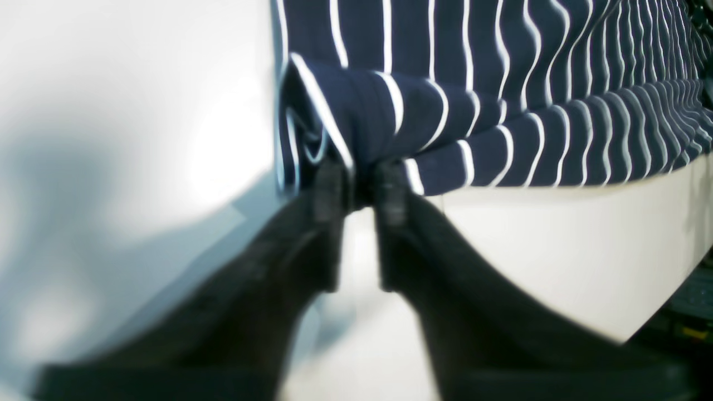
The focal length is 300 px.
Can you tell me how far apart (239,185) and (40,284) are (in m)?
0.068

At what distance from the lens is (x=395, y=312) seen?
0.157 m

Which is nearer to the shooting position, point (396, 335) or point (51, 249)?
point (51, 249)

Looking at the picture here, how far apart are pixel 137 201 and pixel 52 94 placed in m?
0.041

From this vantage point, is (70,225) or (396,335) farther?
(396,335)

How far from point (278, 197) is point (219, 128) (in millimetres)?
34

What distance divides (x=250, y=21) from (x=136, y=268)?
102mm

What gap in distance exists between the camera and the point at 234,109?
0.118 m

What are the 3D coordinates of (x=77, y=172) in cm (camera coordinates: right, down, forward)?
(-9.3, -1.0, 9.7)

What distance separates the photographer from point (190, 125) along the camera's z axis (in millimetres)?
111

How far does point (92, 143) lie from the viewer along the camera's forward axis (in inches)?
3.89

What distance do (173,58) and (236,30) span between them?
1.01 inches

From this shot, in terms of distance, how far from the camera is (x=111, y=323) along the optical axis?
4.07 inches

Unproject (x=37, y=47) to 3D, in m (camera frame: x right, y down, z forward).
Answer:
(-0.100, -0.048, 0.091)

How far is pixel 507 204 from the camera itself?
0.648 feet

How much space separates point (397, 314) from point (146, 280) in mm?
113

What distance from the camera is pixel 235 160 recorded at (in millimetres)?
119

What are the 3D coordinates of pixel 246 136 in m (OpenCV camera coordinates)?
(-0.046, -0.027, 0.120)

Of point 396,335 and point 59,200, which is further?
point 396,335

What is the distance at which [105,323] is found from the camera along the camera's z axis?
0.336 feet

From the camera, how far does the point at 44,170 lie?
0.094 m
